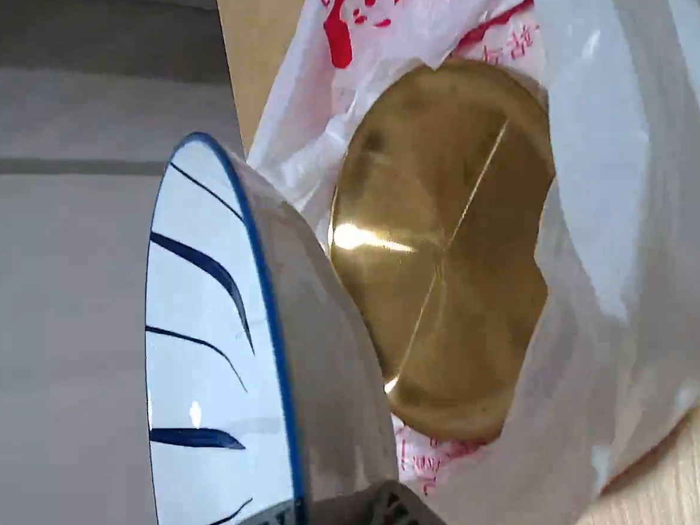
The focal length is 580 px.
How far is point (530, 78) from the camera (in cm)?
29.3
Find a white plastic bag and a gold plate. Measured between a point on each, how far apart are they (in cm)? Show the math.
White plastic bag: at (667, 212), depth: about 15.6 cm
Gold plate: at (445, 175), depth: about 33.8 cm
Offset in the image plane: about 6.8 cm
Depth offset = 33.8 - 15.6 = 18.2 cm
Total distance = sqrt(offset in the image plane^2 + depth offset^2) = sqrt(6.8^2 + 18.2^2) = 19.4 cm
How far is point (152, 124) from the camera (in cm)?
181.0
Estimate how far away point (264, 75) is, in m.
0.57
